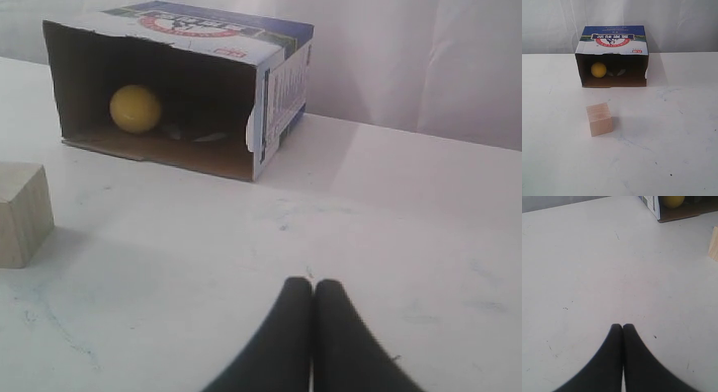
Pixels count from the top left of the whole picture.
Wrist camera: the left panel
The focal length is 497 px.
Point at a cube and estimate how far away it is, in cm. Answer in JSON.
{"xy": [16, 214], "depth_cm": 37.8}
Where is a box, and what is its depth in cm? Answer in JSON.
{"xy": [279, 90], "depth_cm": 58.1}
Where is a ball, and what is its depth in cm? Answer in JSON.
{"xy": [136, 108], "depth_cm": 61.9}
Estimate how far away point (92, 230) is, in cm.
45.2
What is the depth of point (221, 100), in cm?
74.4
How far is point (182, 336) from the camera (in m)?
0.353
